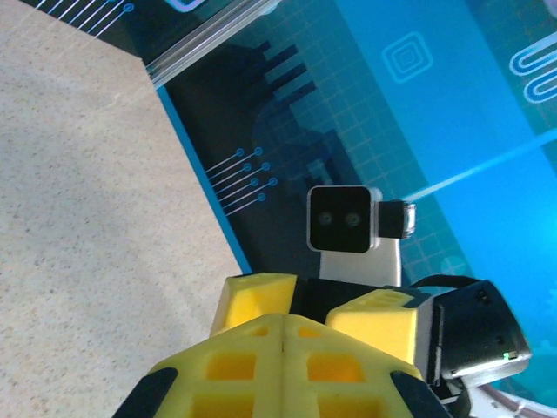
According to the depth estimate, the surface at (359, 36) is 25.9 inches from the camera.
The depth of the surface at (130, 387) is 14.5 inches.
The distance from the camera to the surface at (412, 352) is 4.7 inches.
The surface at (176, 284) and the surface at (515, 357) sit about 16.8 inches from each other.
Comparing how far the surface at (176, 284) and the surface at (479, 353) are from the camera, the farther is the surface at (176, 284).
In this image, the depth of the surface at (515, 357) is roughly 8.4 inches.
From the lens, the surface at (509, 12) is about 22.8 inches away.
